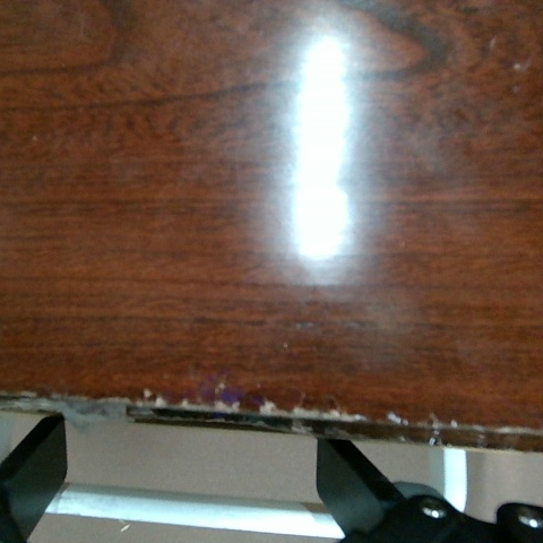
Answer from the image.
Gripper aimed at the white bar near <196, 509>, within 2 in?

Yes.

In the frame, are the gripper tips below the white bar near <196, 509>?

No.

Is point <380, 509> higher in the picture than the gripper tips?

No.

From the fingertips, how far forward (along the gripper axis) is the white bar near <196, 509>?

0.7 in.

